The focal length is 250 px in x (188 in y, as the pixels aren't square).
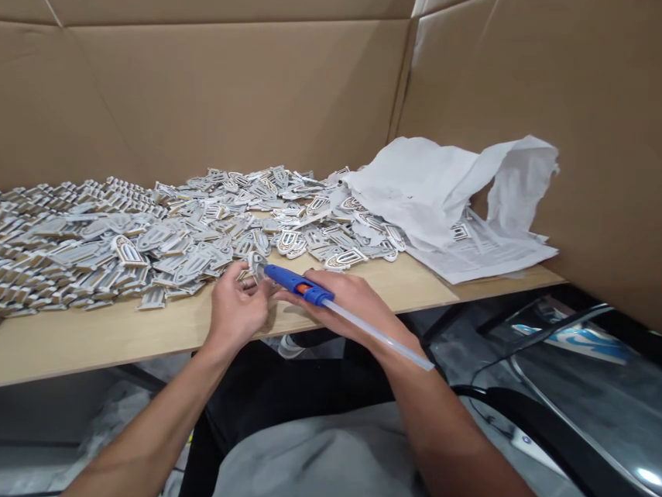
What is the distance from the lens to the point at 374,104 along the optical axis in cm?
72.6

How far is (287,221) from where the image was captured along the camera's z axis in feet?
1.670

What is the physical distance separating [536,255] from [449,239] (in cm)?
12.0

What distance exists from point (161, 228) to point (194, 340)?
25.4 cm

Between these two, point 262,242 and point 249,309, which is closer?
point 249,309

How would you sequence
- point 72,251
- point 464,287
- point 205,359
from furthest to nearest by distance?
1. point 464,287
2. point 72,251
3. point 205,359

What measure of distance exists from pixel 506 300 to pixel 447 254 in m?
0.996

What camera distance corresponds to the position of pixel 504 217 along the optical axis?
48.7 centimetres

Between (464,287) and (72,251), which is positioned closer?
(72,251)

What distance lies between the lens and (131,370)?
1.718 ft

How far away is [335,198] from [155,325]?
443 millimetres

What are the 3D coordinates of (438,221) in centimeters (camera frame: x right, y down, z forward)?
(16.6, -5.6, 44.0)

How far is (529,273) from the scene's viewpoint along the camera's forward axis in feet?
1.462

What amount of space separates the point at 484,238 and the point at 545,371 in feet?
3.439

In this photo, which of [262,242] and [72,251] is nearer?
[72,251]

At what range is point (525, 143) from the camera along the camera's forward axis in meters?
0.419

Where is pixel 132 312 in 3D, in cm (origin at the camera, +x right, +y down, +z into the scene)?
(-28.1, 12.1, 29.7)

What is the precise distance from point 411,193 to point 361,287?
25.4 cm

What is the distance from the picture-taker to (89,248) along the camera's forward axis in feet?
0.973

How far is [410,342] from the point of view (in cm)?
26.9

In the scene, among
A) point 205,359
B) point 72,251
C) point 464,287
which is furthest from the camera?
point 464,287

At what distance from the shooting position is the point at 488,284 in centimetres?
42.1

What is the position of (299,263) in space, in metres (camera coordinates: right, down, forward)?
(-0.060, 0.036, 0.435)
